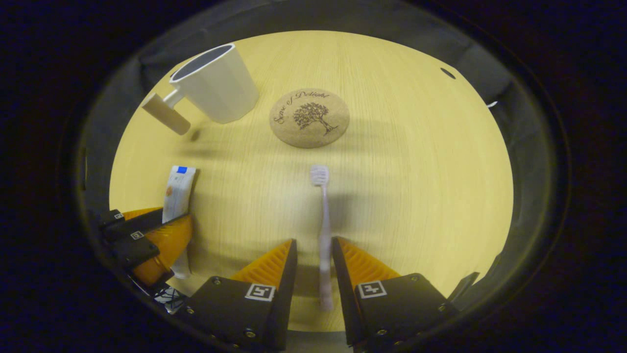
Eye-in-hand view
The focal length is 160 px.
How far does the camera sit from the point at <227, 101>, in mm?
around 117 millimetres
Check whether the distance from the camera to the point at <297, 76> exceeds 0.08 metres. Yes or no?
yes
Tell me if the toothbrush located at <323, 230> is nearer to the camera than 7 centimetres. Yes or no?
no
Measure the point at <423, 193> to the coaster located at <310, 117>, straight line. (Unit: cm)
around 14.5 centimetres
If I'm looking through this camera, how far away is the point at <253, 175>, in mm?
around 146 millimetres
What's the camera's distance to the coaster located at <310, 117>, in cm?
around 14.6 centimetres
